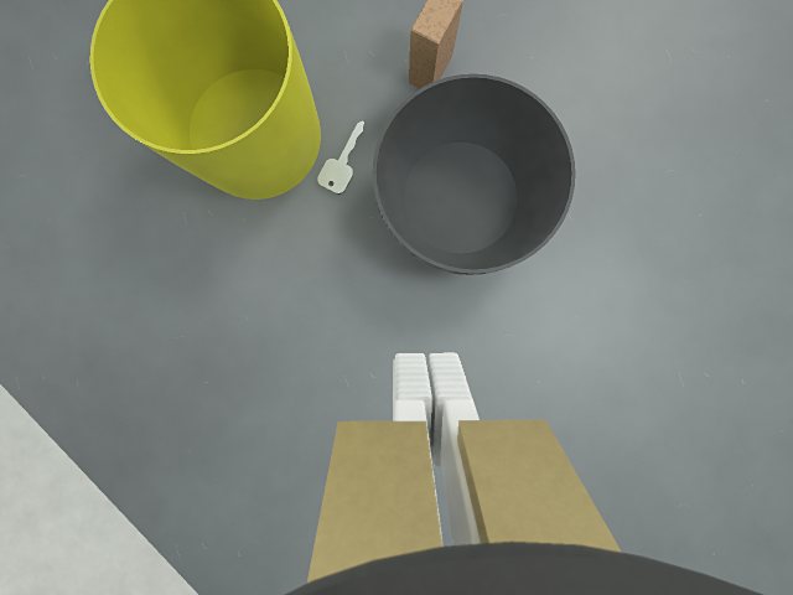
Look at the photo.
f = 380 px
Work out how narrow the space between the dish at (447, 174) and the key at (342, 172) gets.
approximately 30 millimetres

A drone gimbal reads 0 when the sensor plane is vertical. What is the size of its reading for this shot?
approximately 87 deg

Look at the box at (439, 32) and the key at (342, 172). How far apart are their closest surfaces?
approximately 44 millimetres

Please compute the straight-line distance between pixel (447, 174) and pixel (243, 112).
approximately 153 millimetres

